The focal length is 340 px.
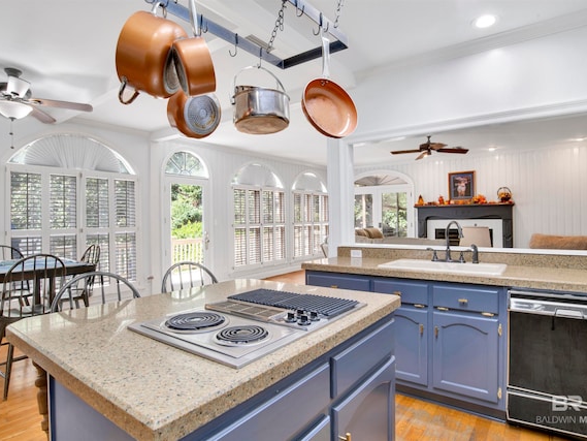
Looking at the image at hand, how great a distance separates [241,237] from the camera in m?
6.52

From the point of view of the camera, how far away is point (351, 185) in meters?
3.19

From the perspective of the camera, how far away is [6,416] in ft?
7.16

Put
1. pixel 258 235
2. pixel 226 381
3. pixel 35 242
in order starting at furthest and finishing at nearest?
pixel 258 235, pixel 35 242, pixel 226 381

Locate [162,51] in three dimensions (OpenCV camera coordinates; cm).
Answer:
(-39, -50, 101)

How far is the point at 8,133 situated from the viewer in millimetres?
3855

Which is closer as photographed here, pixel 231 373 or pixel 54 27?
pixel 231 373

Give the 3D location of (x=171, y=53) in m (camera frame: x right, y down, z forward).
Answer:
(-0.37, -0.50, 1.03)

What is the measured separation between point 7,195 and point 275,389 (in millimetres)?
4396

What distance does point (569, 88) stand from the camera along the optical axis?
226cm

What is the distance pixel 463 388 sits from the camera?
2108 millimetres

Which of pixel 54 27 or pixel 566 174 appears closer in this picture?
pixel 54 27

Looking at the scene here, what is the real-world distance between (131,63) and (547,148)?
14.2 feet

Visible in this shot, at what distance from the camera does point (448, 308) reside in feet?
7.02

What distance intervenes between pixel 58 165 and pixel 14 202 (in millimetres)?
647

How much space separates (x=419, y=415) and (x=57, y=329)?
6.77ft

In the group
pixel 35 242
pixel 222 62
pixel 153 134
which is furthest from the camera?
pixel 153 134

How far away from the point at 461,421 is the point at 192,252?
470 cm

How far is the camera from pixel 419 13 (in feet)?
7.34

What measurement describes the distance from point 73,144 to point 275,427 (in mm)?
4734

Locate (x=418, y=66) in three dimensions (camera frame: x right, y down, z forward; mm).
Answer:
(1015, -1251, 2807)

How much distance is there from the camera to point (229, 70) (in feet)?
10.1

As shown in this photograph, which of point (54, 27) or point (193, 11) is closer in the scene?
point (193, 11)
